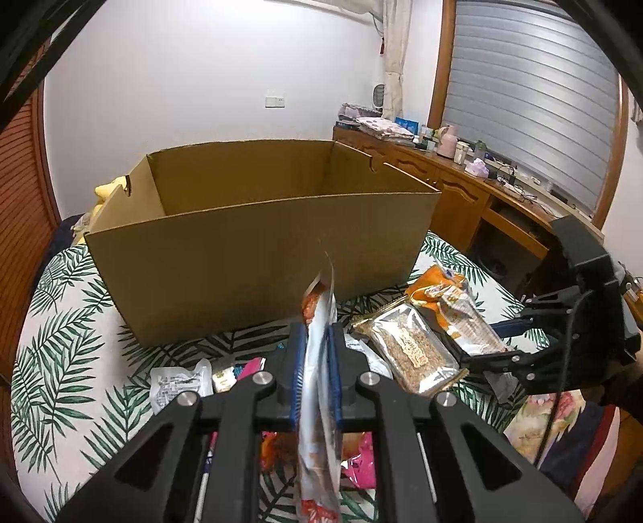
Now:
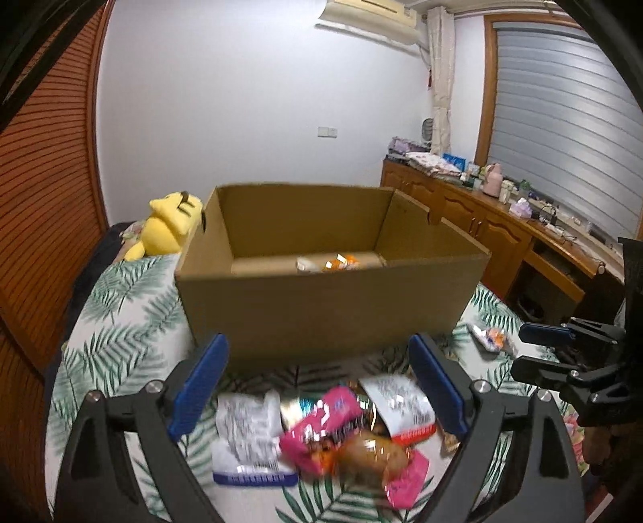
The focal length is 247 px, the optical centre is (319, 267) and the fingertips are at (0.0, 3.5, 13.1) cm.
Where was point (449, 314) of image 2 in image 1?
[400, 261]
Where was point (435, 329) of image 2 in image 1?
[385, 278]
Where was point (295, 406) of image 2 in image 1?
[229, 374]
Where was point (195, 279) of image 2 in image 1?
[107, 230]
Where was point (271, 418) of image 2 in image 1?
[203, 389]
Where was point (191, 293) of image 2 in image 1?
[101, 245]
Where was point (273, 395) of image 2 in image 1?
[205, 364]
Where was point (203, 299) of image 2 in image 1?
[116, 250]
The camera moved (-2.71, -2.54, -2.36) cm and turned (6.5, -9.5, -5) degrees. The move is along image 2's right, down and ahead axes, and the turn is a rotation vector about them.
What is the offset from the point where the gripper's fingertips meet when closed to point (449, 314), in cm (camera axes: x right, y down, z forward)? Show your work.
In image 1: (400, 261)
Lens distortion: too large to triangulate
Estimated depth ~ 26.4 cm
Right of the camera ~ 15.6 cm
Down from the camera ~ 5.6 cm
Offset = (right, down, depth) - fingertips = (15.6, 5.6, 26.4) - (0.0, 3.5, 13.1) = (15.6, 2.1, 13.3) cm
Between the fingers? no
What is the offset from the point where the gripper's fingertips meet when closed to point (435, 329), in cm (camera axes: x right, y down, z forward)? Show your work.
In image 1: (385, 278)
Lens distortion: too large to triangulate
Estimated depth ~ 27.5 cm
Right of the camera ~ 14.4 cm
Down from the camera ~ 7.6 cm
Offset = (right, down, depth) - fingertips = (14.4, 7.6, 27.5) - (0.0, 3.5, 13.1) = (14.4, 4.1, 14.4) cm
Between the fingers? no
